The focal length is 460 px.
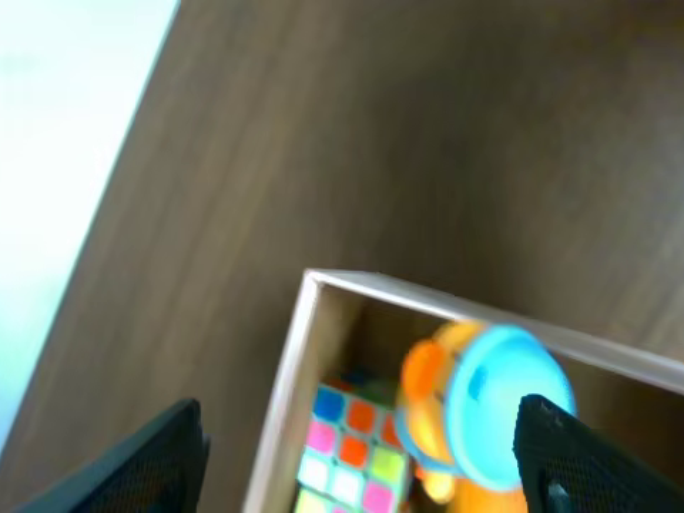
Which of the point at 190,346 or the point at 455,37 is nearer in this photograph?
the point at 455,37

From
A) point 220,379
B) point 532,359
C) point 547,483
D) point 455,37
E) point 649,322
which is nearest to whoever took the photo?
point 547,483

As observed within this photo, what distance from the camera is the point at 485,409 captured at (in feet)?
0.473

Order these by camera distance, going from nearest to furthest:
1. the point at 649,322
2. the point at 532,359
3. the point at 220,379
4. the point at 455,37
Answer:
the point at 532,359 → the point at 649,322 → the point at 455,37 → the point at 220,379

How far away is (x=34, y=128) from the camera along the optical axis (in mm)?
348

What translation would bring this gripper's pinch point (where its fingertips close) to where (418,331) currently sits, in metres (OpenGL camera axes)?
(0.044, -0.013, -0.194)

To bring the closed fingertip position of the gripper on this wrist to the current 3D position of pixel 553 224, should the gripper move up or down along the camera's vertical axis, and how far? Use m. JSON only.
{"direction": "up", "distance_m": 0.053}

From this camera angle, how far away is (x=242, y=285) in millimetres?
343

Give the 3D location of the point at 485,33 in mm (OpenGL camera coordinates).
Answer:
(90, 140, -285)

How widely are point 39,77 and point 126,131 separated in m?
0.073

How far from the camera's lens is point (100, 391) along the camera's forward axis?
39.2 centimetres

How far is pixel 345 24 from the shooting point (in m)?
0.322

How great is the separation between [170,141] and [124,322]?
0.498ft

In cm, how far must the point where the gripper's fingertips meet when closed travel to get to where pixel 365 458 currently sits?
16.1

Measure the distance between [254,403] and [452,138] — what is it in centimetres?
22.8

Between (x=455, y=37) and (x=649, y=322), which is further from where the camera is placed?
(x=455, y=37)

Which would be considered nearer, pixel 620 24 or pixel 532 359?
pixel 532 359

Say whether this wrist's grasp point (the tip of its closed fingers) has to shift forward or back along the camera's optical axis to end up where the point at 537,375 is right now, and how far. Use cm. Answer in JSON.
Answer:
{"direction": "forward", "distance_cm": 5.3}

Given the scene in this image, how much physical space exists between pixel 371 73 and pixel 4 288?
1.091ft

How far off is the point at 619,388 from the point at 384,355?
135 millimetres

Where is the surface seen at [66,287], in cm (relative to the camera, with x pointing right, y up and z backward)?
(-24.1, -2.7, -41.5)

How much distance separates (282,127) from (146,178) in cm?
13.0

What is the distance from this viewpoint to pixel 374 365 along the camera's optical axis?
29.8 cm

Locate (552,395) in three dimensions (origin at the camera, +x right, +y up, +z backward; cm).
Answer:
(6.9, -4.6, -14.8)

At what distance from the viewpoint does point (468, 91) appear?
287 mm

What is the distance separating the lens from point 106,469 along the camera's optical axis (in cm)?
6.6

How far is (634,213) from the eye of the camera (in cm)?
24.7
